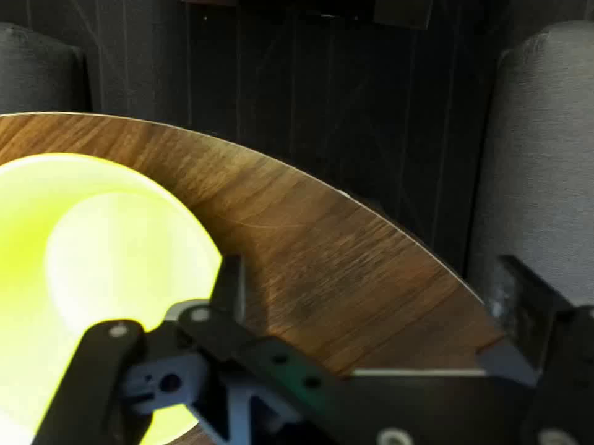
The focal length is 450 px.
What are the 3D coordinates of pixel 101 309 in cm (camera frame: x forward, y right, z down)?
(31.2, -13.7, 6.1)

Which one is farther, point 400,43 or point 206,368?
point 400,43

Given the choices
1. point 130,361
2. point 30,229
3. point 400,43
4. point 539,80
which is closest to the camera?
point 130,361

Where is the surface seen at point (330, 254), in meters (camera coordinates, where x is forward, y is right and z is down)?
(0.290, 0.021, 0.020)

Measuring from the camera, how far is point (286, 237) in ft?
0.952

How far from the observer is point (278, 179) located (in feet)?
0.925

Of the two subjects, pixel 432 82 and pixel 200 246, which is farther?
pixel 432 82

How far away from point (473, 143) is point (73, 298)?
1177mm

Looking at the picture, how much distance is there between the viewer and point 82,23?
1.287 metres

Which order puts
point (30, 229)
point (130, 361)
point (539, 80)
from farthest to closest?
point (539, 80)
point (30, 229)
point (130, 361)

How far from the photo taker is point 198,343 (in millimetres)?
104

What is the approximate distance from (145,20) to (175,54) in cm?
12.4

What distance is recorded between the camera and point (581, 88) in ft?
2.845

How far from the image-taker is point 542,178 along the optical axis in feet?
3.029

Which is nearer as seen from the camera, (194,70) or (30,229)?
(30,229)

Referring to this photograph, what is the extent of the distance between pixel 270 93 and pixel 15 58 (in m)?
0.623

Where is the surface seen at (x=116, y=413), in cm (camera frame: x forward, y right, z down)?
(8.2, -3.3, 3.5)

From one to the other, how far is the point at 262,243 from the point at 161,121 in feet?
3.757

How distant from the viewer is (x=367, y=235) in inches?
11.24

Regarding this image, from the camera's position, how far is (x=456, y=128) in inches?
49.56

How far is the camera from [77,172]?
244mm

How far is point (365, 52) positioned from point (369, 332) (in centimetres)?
108.0

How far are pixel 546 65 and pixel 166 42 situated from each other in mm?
951
